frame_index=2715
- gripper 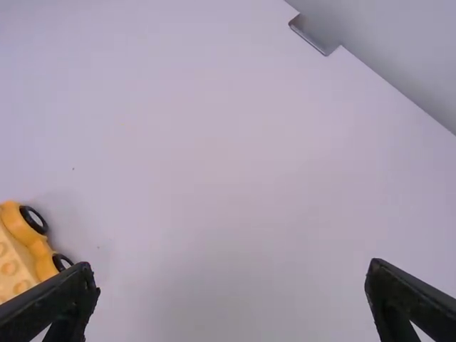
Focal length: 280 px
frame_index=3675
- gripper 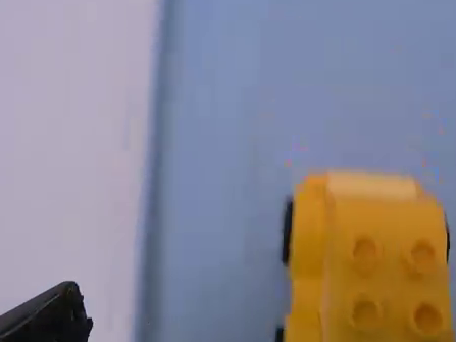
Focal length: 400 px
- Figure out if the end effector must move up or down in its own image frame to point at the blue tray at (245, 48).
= up
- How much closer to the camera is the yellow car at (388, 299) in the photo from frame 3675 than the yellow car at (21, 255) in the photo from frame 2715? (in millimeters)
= 92
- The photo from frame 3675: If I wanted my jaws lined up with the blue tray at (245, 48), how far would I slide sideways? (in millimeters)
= left by 18
